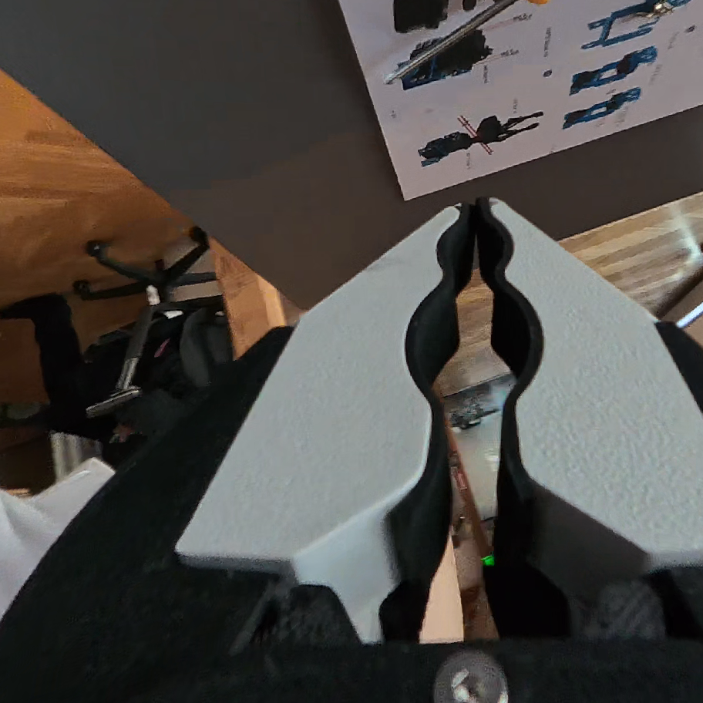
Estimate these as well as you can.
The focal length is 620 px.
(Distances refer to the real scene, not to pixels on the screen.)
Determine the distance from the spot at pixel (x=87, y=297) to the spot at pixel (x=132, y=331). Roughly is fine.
~47 cm
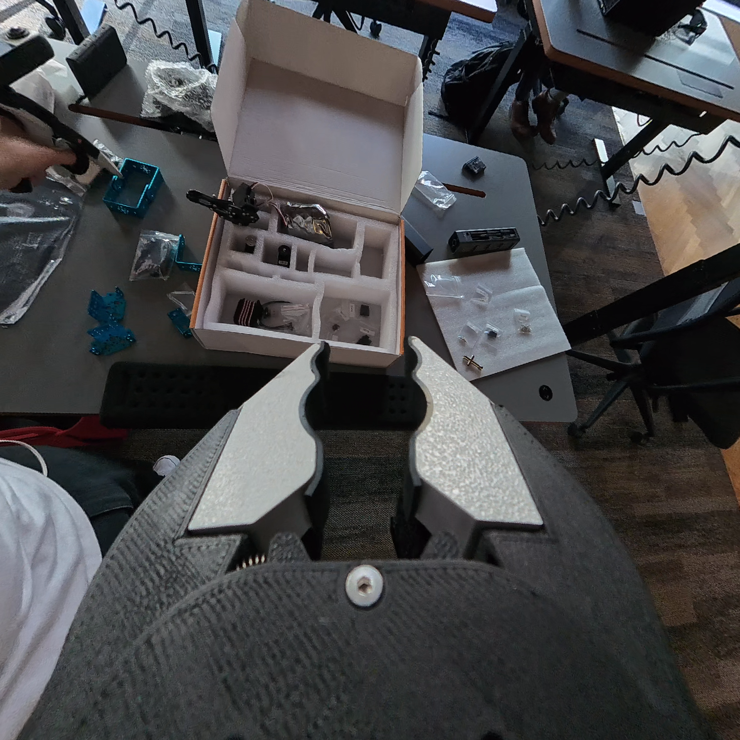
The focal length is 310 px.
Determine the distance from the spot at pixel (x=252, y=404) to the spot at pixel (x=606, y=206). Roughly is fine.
~278 cm
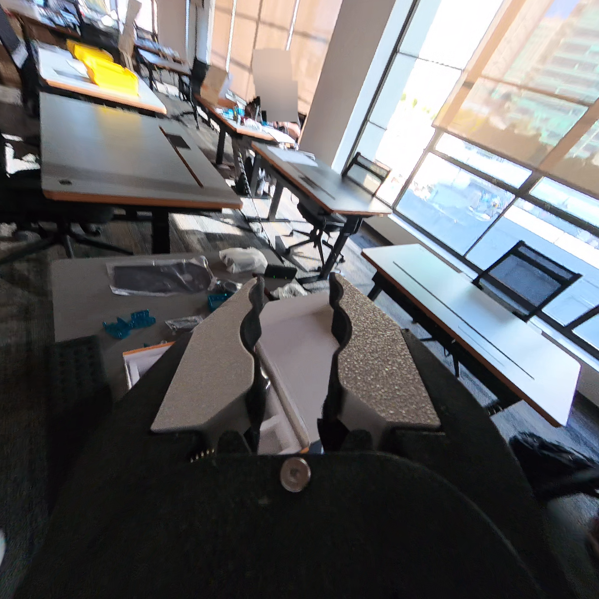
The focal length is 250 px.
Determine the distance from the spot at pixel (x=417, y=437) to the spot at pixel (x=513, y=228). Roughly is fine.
~366 cm
